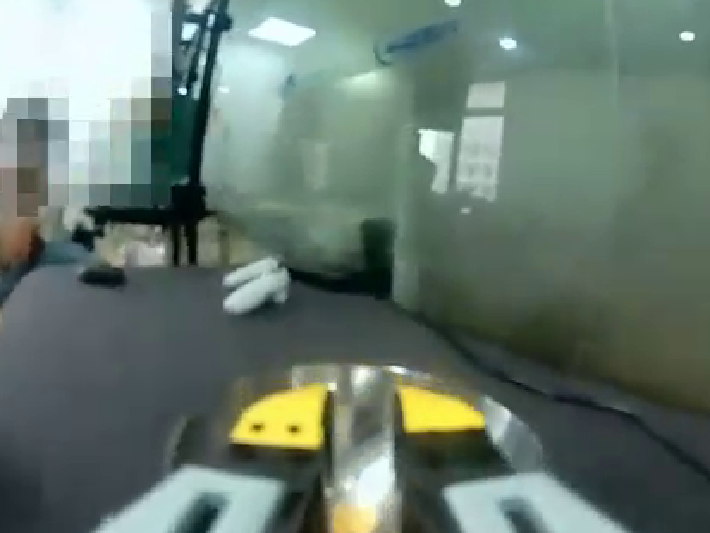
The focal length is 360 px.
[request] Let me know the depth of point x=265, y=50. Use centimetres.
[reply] 125.5 cm from the camera.
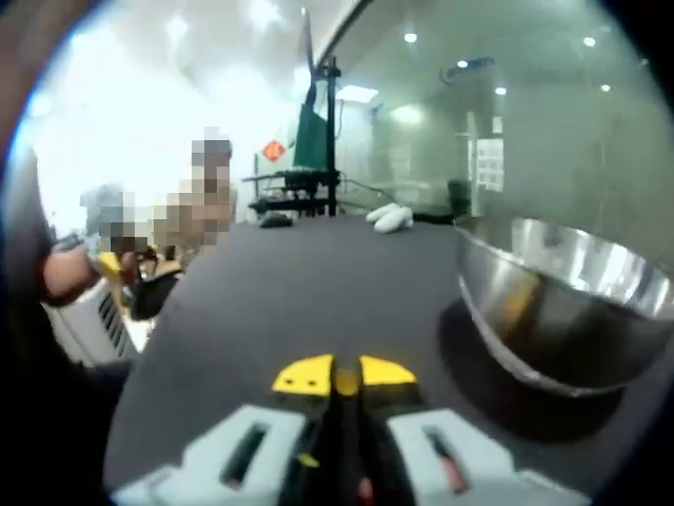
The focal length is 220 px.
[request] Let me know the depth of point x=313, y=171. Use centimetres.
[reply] 83.7 cm from the camera.
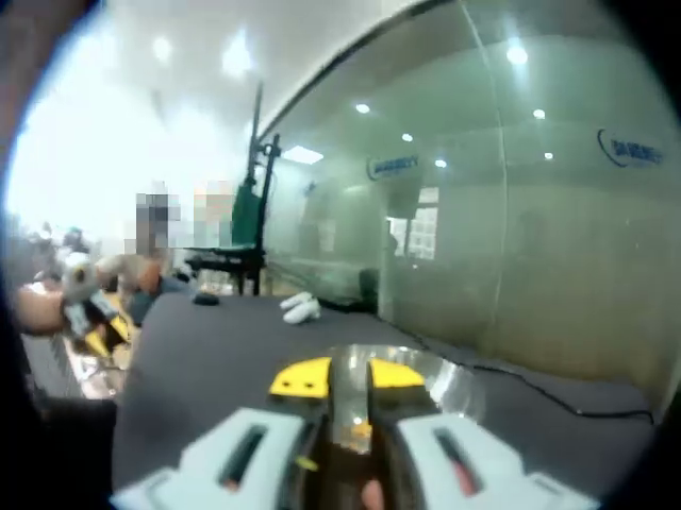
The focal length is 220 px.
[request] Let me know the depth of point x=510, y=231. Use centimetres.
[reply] 43.3 cm from the camera.
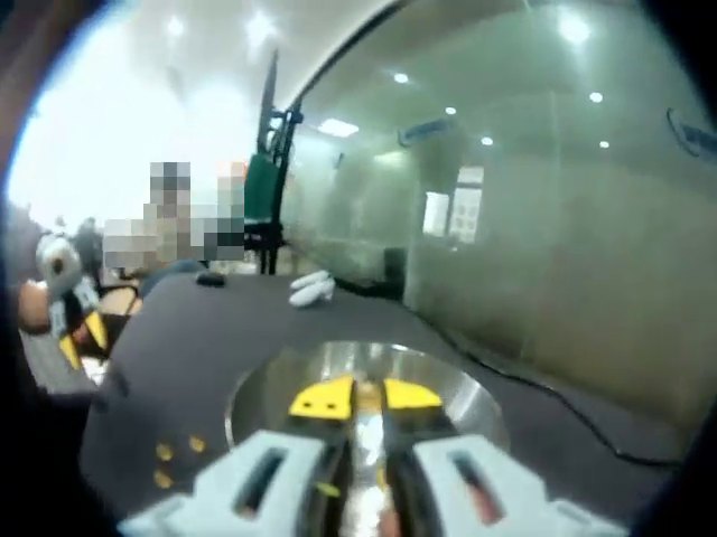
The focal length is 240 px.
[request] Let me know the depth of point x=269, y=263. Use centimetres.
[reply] 93.6 cm from the camera.
